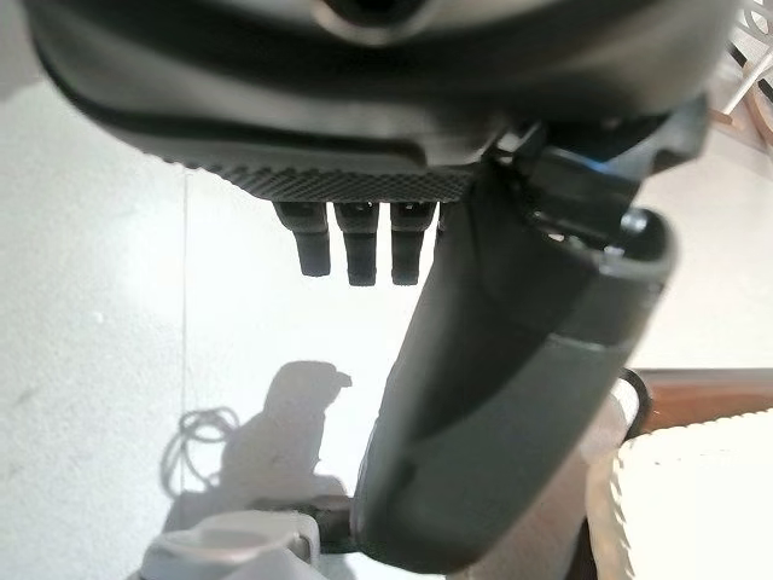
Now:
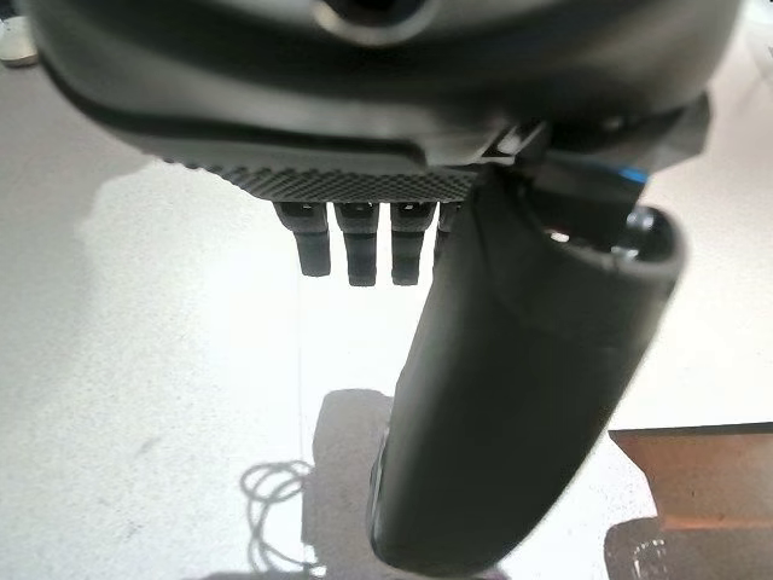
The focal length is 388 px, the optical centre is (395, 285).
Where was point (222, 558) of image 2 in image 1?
[104, 490]
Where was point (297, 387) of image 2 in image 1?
[179, 343]
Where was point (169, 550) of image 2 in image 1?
[51, 486]
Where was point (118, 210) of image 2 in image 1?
out of view
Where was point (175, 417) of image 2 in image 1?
[54, 370]
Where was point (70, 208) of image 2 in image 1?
out of view
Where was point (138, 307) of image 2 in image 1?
[8, 263]
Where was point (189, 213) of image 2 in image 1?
[64, 165]
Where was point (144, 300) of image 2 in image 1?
[15, 256]
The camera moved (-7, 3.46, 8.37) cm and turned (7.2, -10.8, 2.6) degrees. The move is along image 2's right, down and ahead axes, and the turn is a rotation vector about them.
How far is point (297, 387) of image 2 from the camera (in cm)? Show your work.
In image 1: (179, 343)
Lens distortion: small
Without the rotation = (179, 343) rotated by (-7.2, 10.8, -2.6) degrees = (266, 395)
Disparity in x = 266 − 297 = -31 px
Pixels from centre = 266 − 395 = -129 px
Depth = (focal length × move right − pixels from centre × move ahead) / disparity = (388 × (-7) − (-129) × 8.37) / (-31) = (-2716 − (-1079.73)) / (-31) = -1636.27 / (-31) = 52.8 cm
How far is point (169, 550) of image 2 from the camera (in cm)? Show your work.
In image 1: (51, 486)
Lens distortion: small
Without the rotation = (51, 486) rotated by (-7.2, 10.8, -2.6) degrees = (155, 533)
Disparity in y = 533 − 550 = -17 px
Pixels from centre = 533 − 285 = 248 px
Depth = (focal length × move down − pixels from centre × move ahead) / disparity = (388 × 3.46 − 248 × 8.37) / (-17) = (1342.48 − 2075.76) / (-17) = -733.28 / (-17) = 43.1 cm
